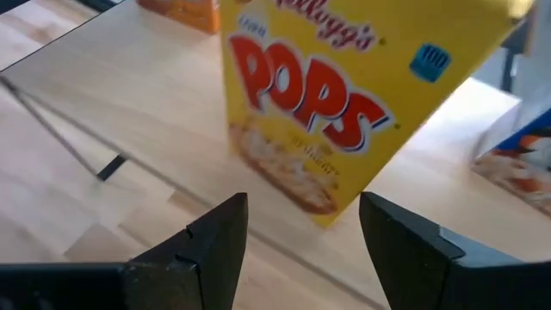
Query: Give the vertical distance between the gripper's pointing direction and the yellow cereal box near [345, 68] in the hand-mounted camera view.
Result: Up by 0.051 metres.
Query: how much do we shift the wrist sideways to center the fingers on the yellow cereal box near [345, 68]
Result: Right by 0.007 metres.
